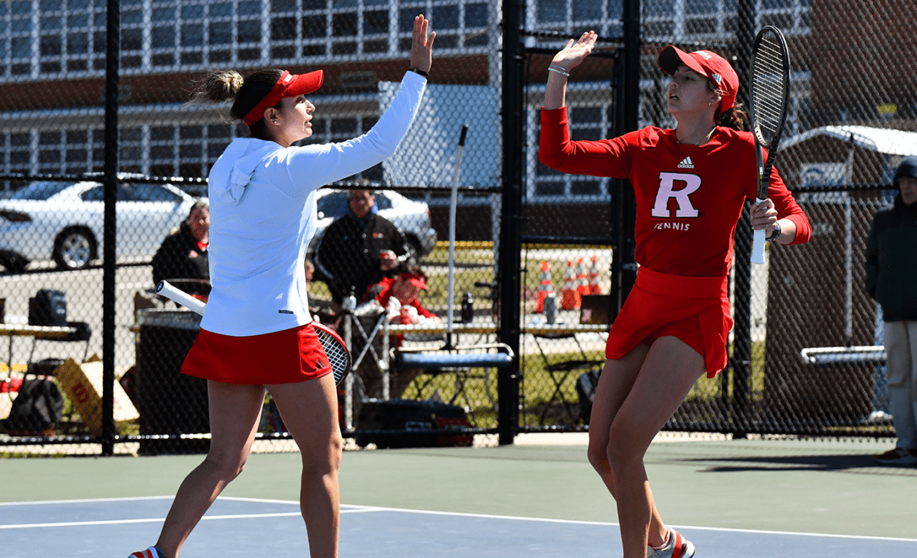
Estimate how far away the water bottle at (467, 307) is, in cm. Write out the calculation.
Endpoints: (467, 292), (467, 323)
Actual size ≈ 26.9 cm
Apparent size = 323 - 292 = 31 px
Focal length ≈ 2600 px
Depth = focal length · actual size / apparent size = 2600 · 26.9 / 31 = 2256.1 cm
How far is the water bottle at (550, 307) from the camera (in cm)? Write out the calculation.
Endpoints: (550, 292), (549, 324)
Actual size ≈ 27.4 cm
Apparent size = √((550 - 549)² + (324 - 292)²) = 32 px
Depth = focal length · actual size / apparent size = 2600 · 27.4 / 32 = 2226.2 cm
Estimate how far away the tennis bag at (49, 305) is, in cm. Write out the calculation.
Endpoints: (28, 307), (66, 307)
Actual size ≈ 27.7 cm
Apparent size = 66 - 28 = 38 px
Depth = focal length · actual size / apparent size = 2600 · 27.7 / 38 = 1895.3 cm
